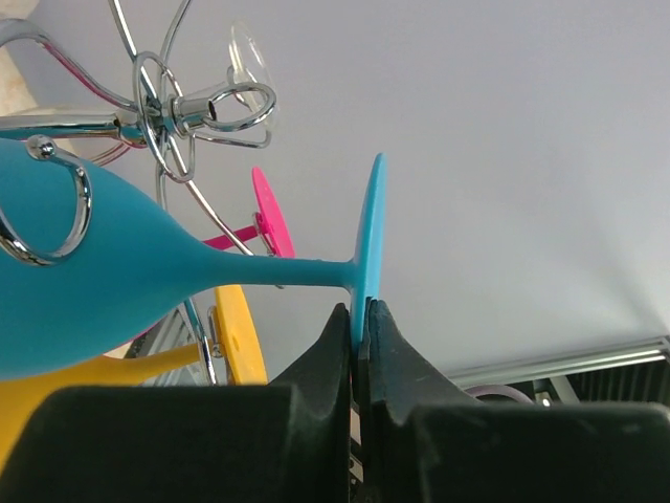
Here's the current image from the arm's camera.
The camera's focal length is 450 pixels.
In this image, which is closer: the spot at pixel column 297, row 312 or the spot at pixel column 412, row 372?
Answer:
The spot at pixel column 412, row 372.
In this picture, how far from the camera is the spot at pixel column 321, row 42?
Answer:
61.1 cm.
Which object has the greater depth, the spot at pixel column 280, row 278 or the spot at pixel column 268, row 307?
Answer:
The spot at pixel column 268, row 307.
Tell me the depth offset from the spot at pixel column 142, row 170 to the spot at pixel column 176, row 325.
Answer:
13.4 cm.
